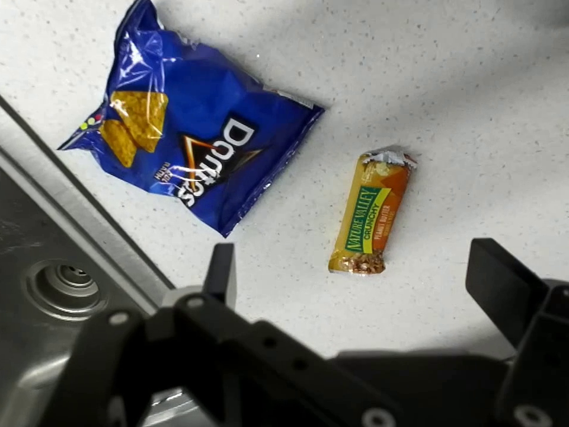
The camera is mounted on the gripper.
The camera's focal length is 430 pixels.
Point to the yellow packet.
x=373, y=213
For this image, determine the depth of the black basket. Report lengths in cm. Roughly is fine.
not visible
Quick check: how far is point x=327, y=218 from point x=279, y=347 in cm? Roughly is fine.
31
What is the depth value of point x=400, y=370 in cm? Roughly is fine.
9
